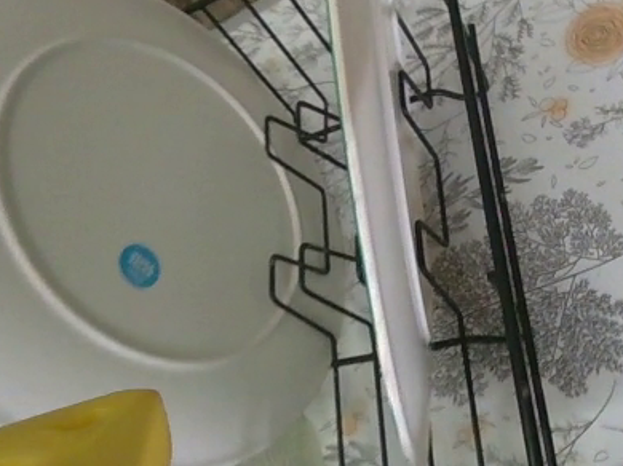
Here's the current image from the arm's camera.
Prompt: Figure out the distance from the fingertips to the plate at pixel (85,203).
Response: Something like 211 mm.

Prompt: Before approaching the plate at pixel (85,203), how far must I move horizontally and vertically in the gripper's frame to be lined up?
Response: It's 128 mm to the left and 47 mm down.

